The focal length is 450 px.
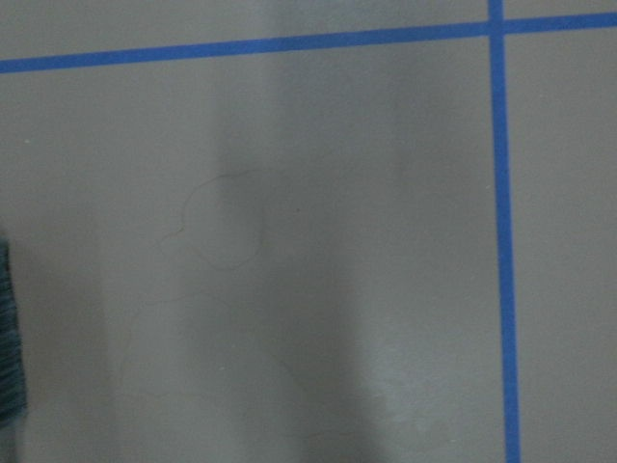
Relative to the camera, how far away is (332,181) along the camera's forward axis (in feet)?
1.03

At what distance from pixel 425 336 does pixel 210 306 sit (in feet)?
0.51

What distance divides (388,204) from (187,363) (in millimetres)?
188

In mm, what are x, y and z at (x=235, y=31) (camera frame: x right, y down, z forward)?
(-53, -141, 317)

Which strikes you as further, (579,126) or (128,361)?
(128,361)

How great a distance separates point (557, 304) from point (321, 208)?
173mm

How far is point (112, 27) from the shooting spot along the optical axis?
327mm

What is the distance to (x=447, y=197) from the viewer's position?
1.005 ft

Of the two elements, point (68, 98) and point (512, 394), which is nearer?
point (512, 394)

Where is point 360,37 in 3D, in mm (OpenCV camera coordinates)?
(35, -133, 308)

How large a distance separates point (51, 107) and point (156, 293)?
16.1cm

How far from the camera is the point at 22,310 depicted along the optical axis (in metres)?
0.34

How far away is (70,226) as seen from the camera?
0.34m

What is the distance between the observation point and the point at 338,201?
0.31 metres

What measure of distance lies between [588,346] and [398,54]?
23.7cm

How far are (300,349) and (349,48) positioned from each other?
8.47 inches

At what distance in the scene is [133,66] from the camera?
0.33 m

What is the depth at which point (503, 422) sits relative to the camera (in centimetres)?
30.8

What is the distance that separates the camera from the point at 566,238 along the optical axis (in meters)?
0.30

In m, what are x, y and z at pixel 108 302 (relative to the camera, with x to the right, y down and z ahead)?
(-0.151, 0.054, 0.335)
